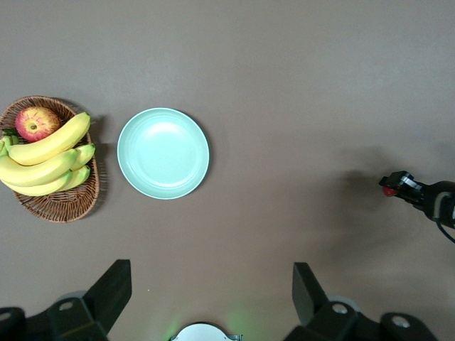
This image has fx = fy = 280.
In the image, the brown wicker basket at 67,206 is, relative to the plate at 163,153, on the left.
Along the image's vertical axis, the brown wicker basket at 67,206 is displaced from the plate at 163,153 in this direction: down.
